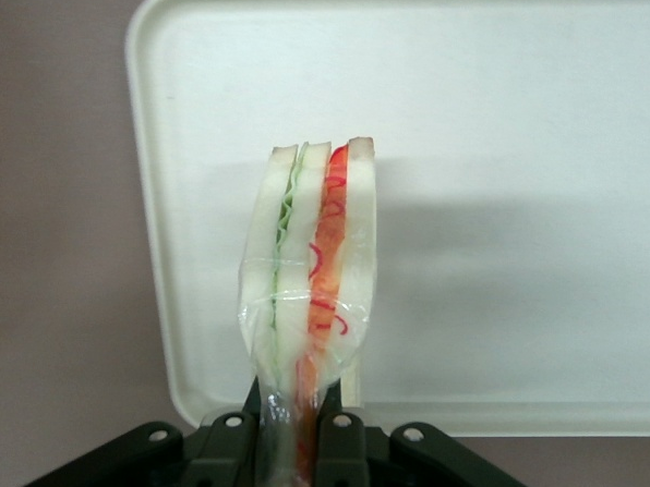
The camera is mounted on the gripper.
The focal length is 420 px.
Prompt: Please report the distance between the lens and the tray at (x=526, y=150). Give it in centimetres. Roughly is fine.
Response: 24

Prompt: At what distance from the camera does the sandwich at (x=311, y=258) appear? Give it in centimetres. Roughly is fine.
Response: 17

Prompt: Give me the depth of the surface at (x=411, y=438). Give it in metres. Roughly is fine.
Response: 0.11

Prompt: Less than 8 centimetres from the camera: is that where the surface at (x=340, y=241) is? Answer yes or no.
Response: no

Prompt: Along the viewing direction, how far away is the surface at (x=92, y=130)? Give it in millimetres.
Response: 245

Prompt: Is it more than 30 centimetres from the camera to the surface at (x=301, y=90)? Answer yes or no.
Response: no

